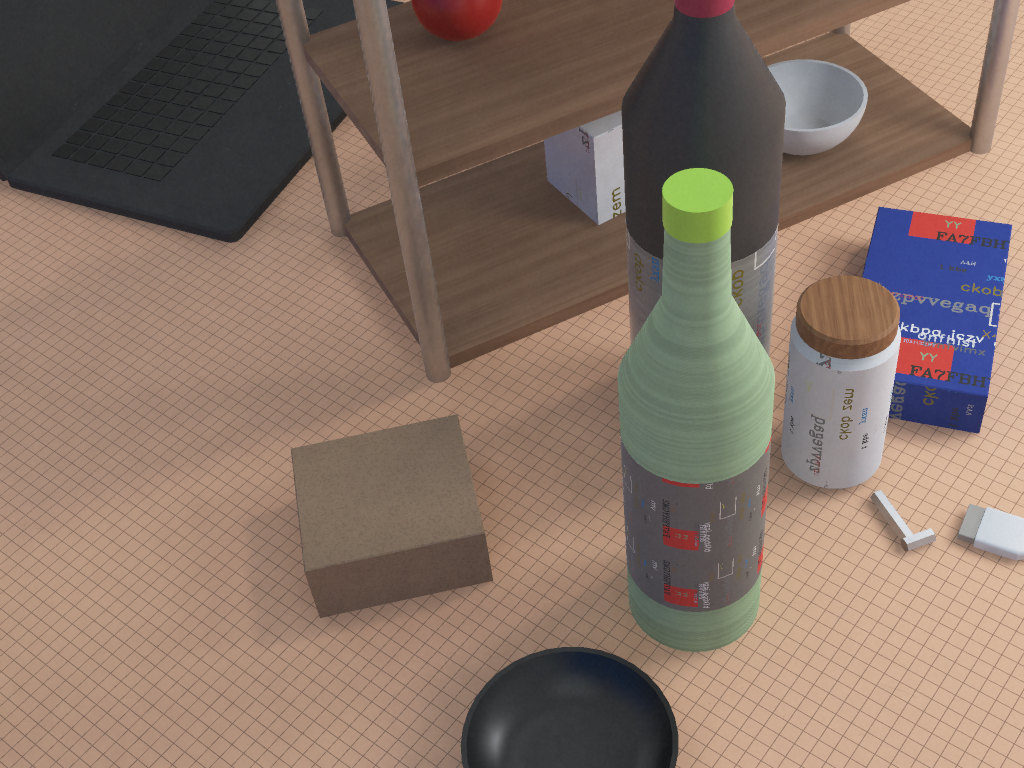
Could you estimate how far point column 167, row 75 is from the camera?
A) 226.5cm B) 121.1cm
B) 121.1cm
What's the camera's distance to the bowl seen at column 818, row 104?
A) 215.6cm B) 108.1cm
B) 108.1cm
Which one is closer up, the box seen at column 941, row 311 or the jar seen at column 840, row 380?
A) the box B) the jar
B) the jar
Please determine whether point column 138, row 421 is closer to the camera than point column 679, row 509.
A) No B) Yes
A) No
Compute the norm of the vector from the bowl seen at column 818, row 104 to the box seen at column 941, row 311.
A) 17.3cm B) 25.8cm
B) 25.8cm
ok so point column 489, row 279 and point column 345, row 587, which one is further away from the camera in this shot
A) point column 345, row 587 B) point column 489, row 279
B) point column 489, row 279
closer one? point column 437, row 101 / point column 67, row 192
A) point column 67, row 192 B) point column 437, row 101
B) point column 437, row 101
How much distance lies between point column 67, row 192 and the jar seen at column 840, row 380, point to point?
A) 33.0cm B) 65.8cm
B) 65.8cm
